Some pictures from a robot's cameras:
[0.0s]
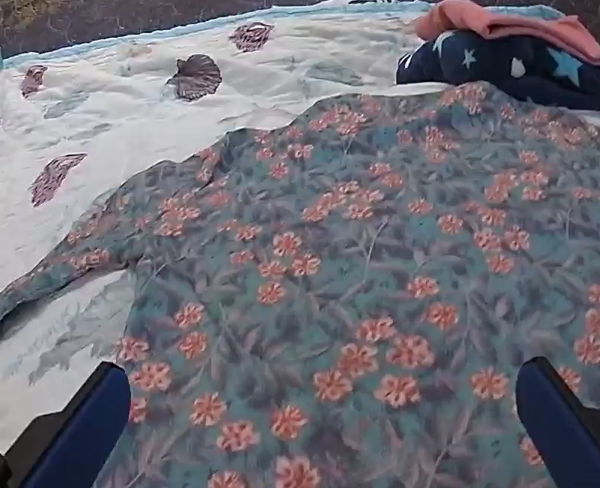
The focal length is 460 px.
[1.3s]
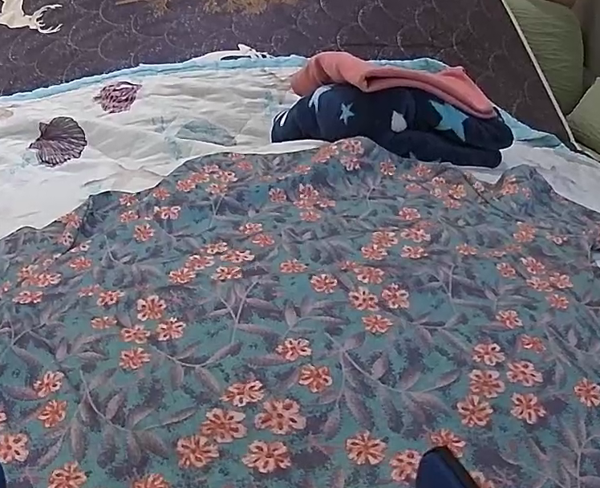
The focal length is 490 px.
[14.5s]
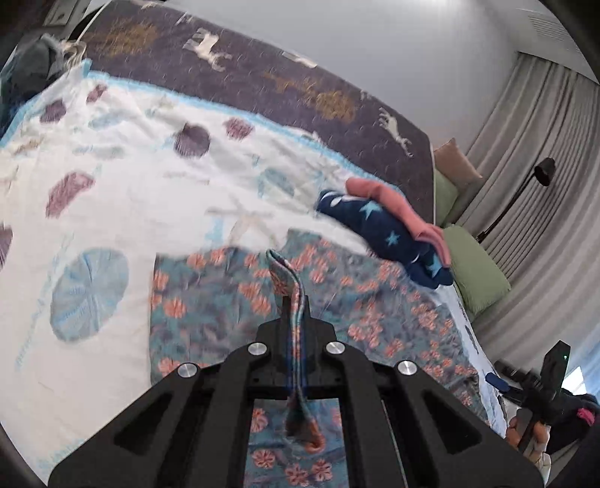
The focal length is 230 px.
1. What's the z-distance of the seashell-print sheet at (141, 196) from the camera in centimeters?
Approx. 27.1 cm.
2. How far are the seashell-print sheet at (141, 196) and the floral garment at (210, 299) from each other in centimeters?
Approx. 20.7 cm.
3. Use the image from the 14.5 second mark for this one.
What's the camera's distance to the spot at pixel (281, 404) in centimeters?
Approx. 14.4 cm.
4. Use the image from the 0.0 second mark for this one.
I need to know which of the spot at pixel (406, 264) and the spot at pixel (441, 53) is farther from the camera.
The spot at pixel (441, 53).
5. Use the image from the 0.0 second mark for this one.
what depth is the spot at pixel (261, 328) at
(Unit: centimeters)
Approx. 25.0 cm.
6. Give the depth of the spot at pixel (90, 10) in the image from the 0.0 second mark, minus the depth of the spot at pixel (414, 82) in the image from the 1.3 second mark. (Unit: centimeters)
48.8 cm.
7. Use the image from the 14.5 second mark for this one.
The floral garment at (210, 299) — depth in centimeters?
Approx. 18.5 cm.
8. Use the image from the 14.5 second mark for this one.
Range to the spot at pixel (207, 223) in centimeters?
Approx. 27.6 cm.
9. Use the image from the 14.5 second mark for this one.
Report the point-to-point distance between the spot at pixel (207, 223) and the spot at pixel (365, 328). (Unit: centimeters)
Approx. 23.4 cm.
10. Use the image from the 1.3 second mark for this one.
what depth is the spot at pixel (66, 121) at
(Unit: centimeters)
Approx. 79.8 cm.
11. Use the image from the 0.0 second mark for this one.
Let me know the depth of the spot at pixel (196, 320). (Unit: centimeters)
Approx. 26.6 cm.
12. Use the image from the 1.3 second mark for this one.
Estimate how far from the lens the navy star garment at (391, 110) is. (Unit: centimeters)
Approx. 53.8 cm.
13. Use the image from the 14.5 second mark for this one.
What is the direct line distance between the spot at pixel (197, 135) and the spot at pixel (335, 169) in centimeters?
Approx. 44.8 cm.
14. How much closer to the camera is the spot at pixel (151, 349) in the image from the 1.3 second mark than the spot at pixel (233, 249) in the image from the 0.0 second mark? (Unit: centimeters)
5.3 cm.
